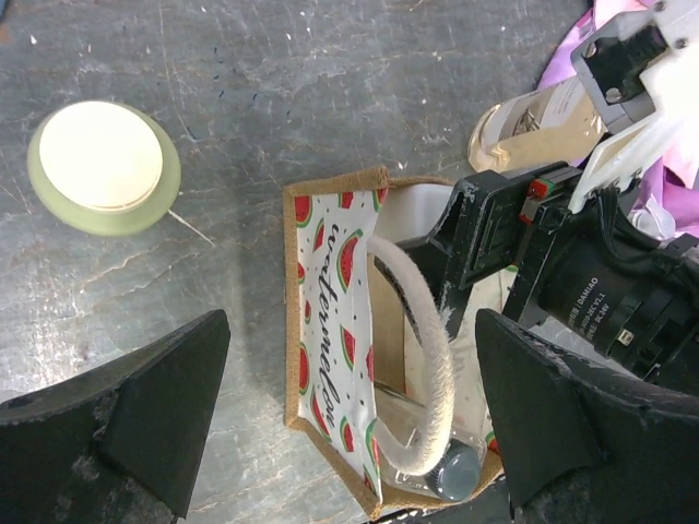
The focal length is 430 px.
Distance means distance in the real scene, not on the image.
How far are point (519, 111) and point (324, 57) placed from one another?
199 mm

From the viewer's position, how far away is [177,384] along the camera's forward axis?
10.5 cm

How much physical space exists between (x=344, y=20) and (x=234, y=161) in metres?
0.18

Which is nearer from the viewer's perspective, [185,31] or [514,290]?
[514,290]

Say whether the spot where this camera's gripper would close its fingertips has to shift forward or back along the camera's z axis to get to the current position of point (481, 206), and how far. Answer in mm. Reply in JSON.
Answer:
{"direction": "forward", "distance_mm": 19}

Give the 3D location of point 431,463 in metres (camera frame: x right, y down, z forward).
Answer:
(0.032, 0.086, 0.180)

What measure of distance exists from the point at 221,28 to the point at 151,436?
355mm

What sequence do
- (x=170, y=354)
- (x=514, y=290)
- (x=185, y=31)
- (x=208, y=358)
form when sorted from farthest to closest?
(x=185, y=31), (x=514, y=290), (x=208, y=358), (x=170, y=354)

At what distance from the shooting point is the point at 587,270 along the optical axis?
186mm

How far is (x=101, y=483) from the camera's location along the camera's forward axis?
0.07m

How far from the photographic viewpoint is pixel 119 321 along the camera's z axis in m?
0.33

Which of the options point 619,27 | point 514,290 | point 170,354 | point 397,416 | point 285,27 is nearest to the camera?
point 170,354

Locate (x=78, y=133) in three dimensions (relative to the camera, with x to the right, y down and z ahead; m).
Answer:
(-0.118, -0.054, 0.178)

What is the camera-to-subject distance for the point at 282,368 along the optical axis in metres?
0.39

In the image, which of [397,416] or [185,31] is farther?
[185,31]

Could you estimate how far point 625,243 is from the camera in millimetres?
188

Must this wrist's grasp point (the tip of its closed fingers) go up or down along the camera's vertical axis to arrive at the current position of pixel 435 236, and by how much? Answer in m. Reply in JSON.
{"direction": "up", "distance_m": 0.031}

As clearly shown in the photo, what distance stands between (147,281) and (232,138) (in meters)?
0.14

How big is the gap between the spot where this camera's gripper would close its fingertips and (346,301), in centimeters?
13.4

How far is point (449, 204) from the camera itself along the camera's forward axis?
182 mm

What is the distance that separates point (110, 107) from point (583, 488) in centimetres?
21.3

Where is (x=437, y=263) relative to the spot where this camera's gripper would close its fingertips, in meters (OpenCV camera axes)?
(0.043, -0.018, 0.063)

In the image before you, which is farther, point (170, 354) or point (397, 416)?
point (397, 416)

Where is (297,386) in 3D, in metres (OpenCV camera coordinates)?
(-0.054, 0.115, 0.391)

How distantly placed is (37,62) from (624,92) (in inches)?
14.24

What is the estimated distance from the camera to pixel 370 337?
25.7cm

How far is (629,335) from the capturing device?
17.4cm
